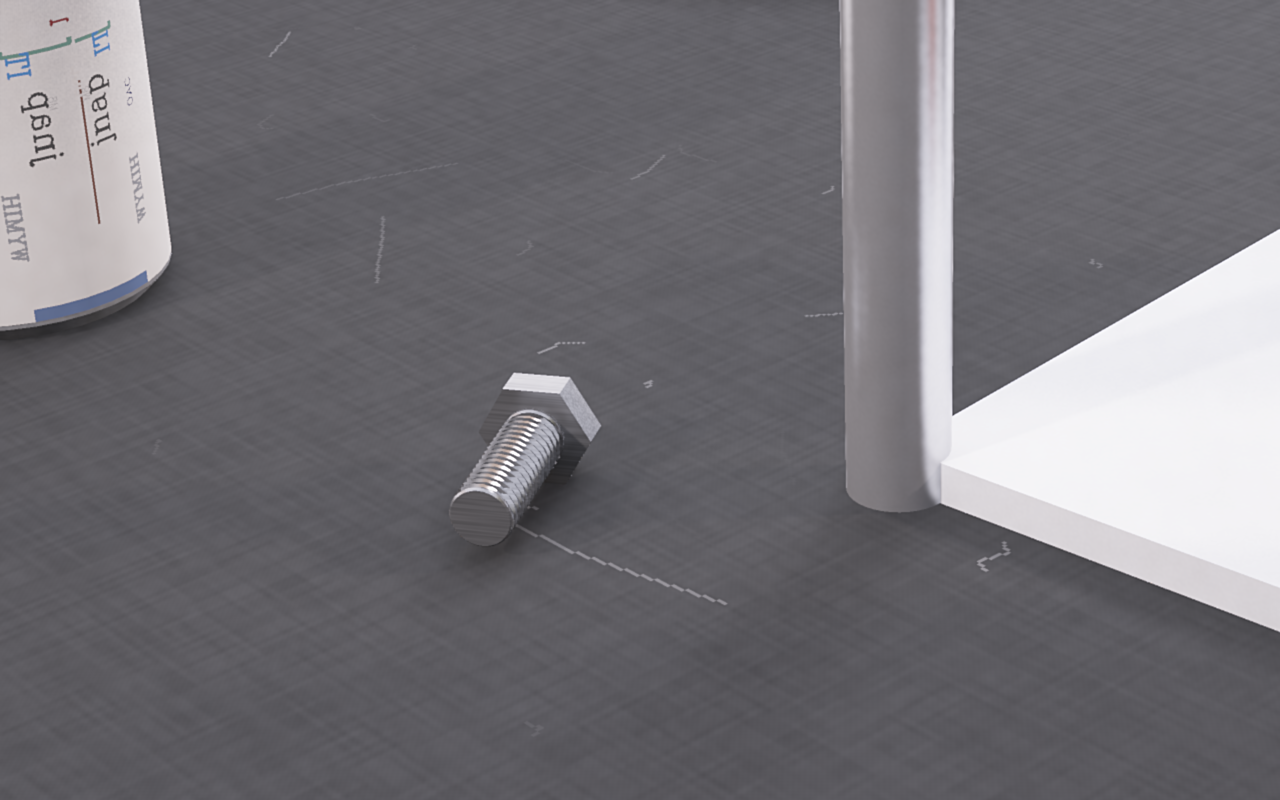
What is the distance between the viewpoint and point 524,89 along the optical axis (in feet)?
2.288

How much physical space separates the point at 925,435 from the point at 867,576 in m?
0.030

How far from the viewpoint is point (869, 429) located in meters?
0.484

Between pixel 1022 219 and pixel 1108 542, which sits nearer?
pixel 1108 542

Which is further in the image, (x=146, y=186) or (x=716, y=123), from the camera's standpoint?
(x=716, y=123)

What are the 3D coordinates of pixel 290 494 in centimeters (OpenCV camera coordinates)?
(-6.4, 1.7, 50.6)

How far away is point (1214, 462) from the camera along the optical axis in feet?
1.587

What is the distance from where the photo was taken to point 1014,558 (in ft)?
1.551

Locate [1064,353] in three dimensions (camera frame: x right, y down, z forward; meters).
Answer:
(0.081, -0.009, 0.526)

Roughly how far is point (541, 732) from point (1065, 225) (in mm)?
223

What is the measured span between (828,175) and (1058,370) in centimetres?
13.0

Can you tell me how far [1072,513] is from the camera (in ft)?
1.543

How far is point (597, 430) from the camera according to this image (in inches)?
19.79

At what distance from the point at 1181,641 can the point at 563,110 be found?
282 millimetres

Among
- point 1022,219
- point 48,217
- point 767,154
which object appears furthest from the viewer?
point 767,154

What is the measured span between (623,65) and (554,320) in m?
0.158

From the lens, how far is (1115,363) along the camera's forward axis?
521mm

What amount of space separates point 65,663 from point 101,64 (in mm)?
153

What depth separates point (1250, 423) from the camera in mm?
496

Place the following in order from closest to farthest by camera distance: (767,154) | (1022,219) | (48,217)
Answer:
(48,217), (1022,219), (767,154)

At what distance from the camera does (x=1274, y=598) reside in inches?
17.55

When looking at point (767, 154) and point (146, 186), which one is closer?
point (146, 186)

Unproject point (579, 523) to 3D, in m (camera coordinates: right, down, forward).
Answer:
(-0.011, 0.022, 0.491)
